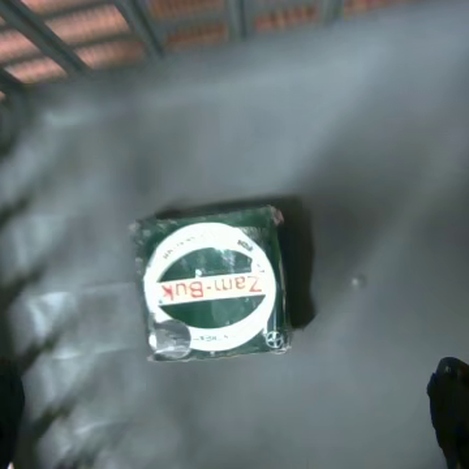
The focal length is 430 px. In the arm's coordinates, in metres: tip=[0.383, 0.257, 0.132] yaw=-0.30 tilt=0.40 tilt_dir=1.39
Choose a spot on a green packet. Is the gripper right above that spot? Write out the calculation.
Green packet: pixel (209, 259)
Going straight down, the gripper lands at: (229, 303)
Error right in the image ~ -0.009 m
Error up in the image ~ 0.018 m
Image right, in the arm's axes = (cos(yaw), sin(yaw)) = (cos(-0.30), sin(-0.30)) = (0.955, -0.296)
Image up, in the arm's axes = (-sin(yaw), cos(yaw)) = (0.296, 0.955)
Move = error right * image right + error up * image up = -0.009 * (0.955, -0.296) + 0.018 * (0.296, 0.955) = (-0.003, 0.020) m
Target = tip + move = (0.383, 0.257) + (-0.003, 0.020) = (0.380, 0.277) m
Distance to move = sqrt((-0.003)**2 + 0.020**2) = 0.02022 m
Lined up (within 0.02 m)? 0.02022 >= 0.02, so no
